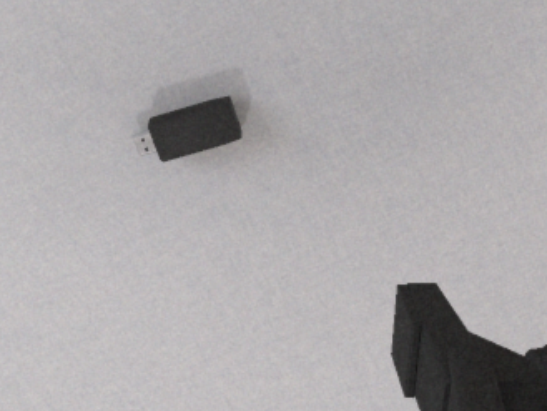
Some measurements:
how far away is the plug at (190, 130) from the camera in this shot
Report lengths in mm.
Close to 246 mm.
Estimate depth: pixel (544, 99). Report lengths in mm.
It's roughly 256 mm from the lens.
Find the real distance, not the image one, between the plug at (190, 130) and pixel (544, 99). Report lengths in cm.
It's about 11.9 cm.
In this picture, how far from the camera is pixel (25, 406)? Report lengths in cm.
Approximately 31.3 cm.
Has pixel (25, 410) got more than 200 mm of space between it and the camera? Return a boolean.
True
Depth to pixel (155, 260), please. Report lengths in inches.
Pixel (155, 260) sits about 11.0 in away.
